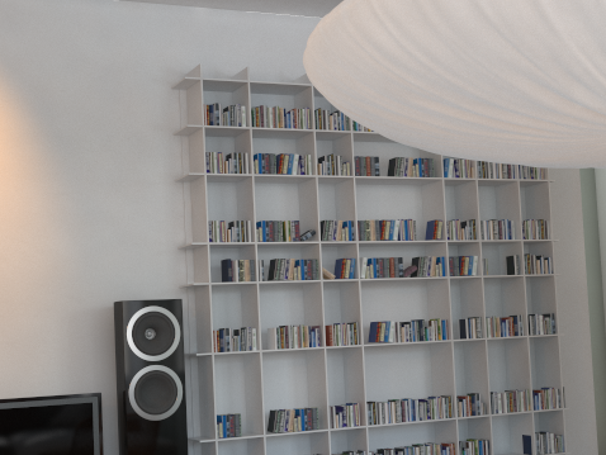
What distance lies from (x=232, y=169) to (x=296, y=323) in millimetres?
861

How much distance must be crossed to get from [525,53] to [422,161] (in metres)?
4.23

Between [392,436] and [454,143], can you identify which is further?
[392,436]

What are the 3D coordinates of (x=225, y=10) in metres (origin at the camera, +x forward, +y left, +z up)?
(5.68, 0.39, 1.09)

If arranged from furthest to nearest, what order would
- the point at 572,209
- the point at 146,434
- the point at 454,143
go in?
the point at 572,209
the point at 146,434
the point at 454,143

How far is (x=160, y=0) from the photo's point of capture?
5.49 m

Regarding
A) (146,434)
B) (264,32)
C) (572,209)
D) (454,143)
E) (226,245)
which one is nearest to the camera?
(454,143)

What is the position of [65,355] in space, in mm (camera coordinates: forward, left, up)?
(5174, 1087, -588)

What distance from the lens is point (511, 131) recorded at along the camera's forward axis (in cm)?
190

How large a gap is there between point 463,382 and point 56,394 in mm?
2163

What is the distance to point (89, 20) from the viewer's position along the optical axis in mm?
5397

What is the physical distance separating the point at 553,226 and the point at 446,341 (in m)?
1.10

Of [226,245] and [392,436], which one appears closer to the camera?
[226,245]

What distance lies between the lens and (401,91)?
1829mm

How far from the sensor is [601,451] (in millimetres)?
9007

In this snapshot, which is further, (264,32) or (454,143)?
(264,32)

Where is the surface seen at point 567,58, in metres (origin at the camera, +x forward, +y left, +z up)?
(1.58, -0.37, 0.24)

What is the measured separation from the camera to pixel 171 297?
5.41 meters

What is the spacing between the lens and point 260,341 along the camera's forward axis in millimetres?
5317

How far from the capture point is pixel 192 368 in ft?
17.7

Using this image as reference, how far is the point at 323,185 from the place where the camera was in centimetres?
579

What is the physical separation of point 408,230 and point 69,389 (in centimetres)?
186

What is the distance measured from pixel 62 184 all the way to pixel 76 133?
9.9 inches
